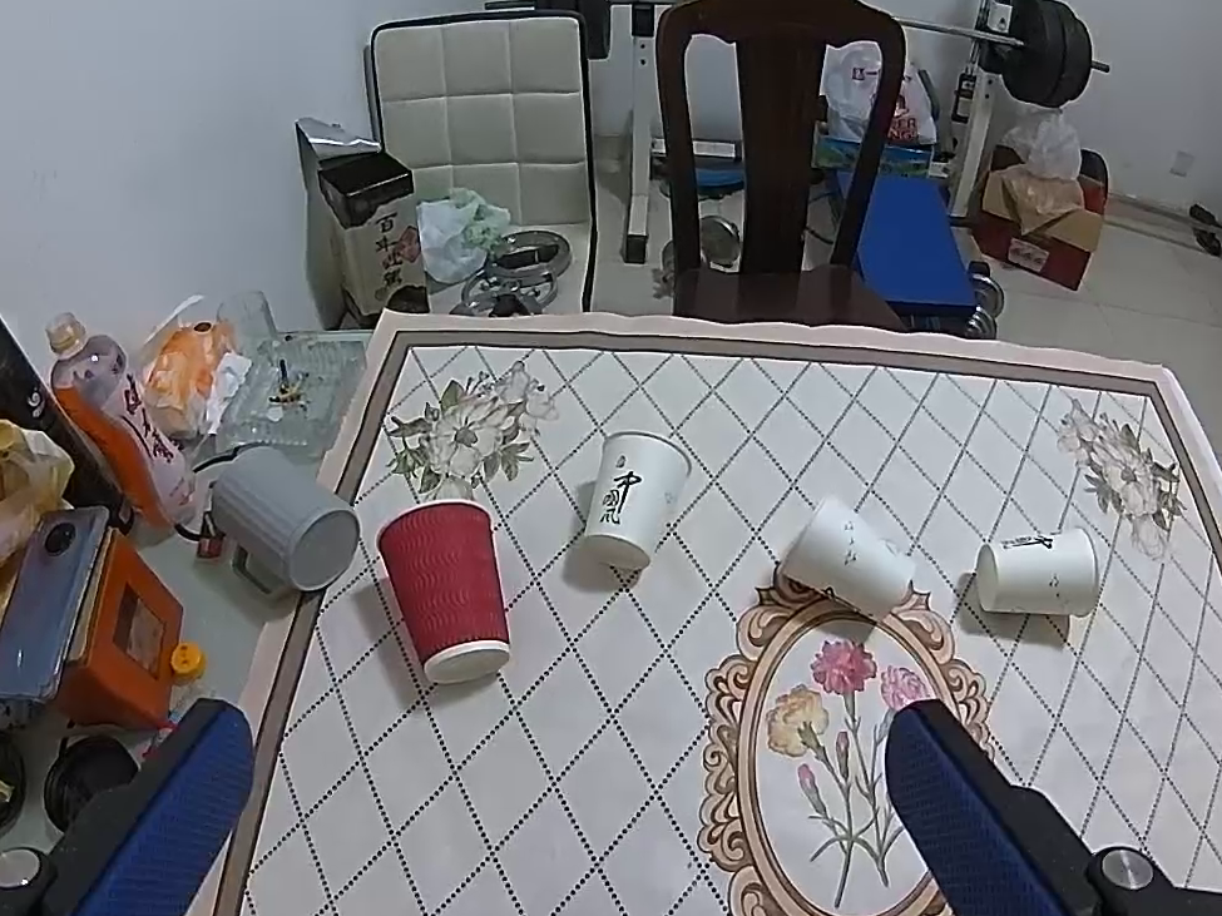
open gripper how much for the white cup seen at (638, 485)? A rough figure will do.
~6 cm
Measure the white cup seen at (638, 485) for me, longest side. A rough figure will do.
~10 cm
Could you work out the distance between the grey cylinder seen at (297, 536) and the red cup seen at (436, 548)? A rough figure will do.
~11 cm
